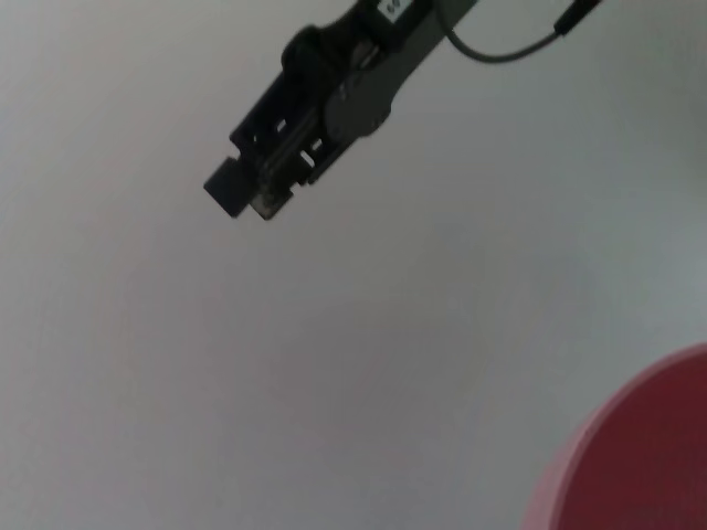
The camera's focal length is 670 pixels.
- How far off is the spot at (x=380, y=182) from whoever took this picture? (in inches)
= 20.1
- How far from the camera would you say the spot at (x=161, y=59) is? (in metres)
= 0.498
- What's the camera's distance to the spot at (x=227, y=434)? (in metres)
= 0.403
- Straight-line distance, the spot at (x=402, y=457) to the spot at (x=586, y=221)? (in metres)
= 0.278
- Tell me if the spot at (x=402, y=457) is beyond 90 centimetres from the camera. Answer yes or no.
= No
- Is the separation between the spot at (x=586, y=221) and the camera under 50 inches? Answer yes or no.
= Yes
